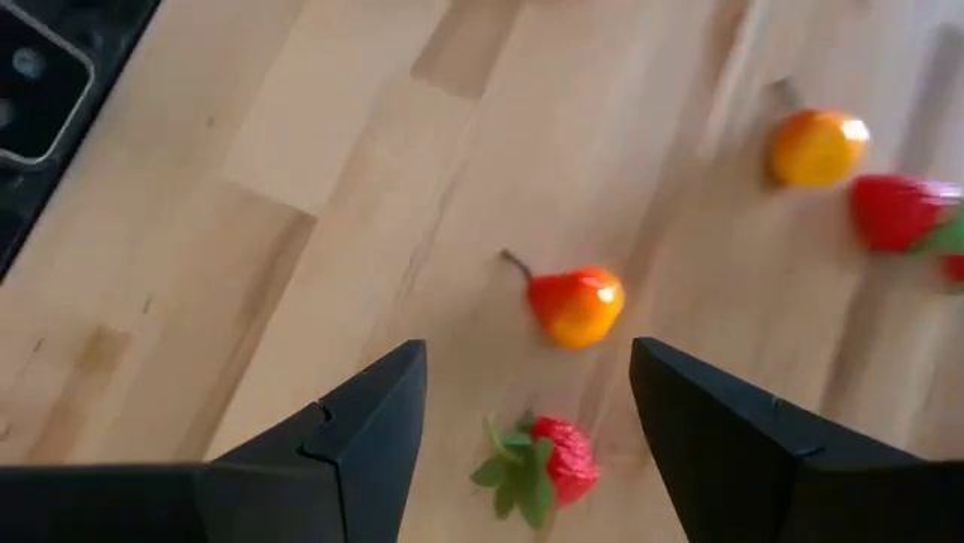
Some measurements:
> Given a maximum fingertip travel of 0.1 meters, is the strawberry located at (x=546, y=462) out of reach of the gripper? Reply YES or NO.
NO
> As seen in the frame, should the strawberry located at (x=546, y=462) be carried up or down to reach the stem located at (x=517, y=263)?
up
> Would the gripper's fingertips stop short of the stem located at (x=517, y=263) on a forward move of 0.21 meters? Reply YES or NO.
NO
